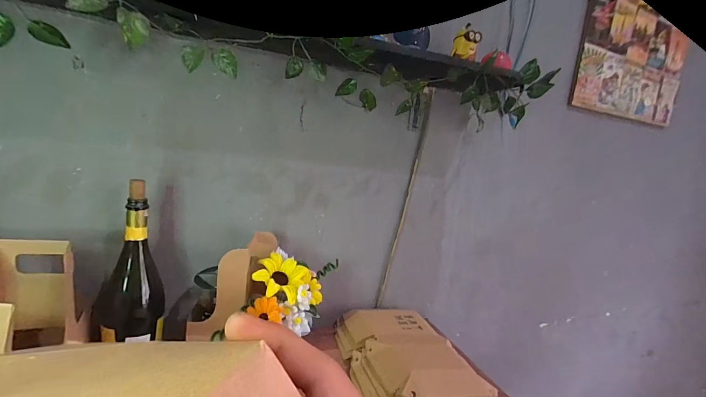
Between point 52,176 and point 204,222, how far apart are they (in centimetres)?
24.2

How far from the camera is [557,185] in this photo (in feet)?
4.832

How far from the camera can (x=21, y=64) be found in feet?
1.605

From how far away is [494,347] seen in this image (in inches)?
58.59

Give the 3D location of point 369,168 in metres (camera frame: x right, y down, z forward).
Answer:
(0.036, -0.067, 0.710)

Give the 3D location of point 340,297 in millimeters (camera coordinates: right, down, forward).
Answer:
(-28, 226, 734)

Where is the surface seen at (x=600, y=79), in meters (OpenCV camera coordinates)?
(0.696, -0.334, 0.901)

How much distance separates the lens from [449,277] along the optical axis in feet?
2.764

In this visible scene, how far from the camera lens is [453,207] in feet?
2.680

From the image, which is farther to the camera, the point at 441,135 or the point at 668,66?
the point at 668,66

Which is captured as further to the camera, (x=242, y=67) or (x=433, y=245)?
(x=433, y=245)

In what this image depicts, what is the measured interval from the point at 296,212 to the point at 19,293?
42.5 cm

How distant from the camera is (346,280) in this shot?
28.99 inches

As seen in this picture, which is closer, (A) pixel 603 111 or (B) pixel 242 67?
(B) pixel 242 67

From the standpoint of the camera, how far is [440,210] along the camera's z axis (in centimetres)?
80.5

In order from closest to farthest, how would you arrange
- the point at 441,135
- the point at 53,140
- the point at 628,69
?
the point at 53,140
the point at 441,135
the point at 628,69

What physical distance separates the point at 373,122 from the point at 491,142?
325mm

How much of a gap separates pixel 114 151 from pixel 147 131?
0.063 m

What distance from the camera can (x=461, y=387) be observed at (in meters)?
0.531

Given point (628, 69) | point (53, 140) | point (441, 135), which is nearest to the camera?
point (53, 140)

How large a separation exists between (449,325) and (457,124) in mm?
534

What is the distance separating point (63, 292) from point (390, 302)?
0.616 meters

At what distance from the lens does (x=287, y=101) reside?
2.060 ft
